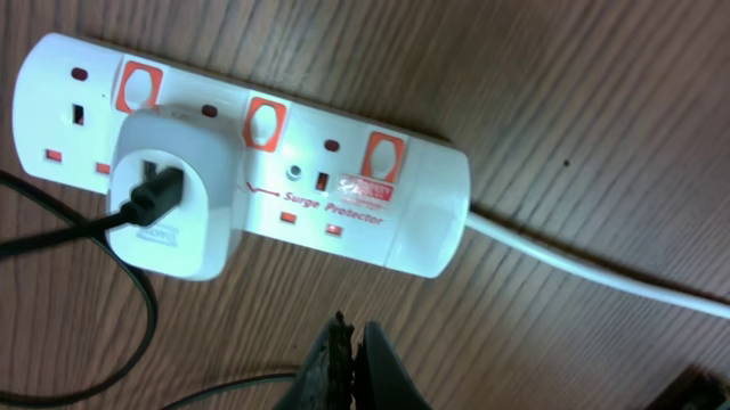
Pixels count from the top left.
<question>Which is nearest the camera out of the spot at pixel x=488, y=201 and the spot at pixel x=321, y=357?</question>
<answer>spot at pixel x=321, y=357</answer>
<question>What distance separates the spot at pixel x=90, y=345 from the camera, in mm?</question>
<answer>241</answer>
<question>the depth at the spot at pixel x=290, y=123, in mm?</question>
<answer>163</answer>
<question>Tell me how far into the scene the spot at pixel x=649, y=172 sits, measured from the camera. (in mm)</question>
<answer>192</answer>
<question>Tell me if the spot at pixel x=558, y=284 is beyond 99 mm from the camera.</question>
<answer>Yes.</answer>
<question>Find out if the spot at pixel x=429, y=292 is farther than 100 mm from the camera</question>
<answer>Yes.</answer>
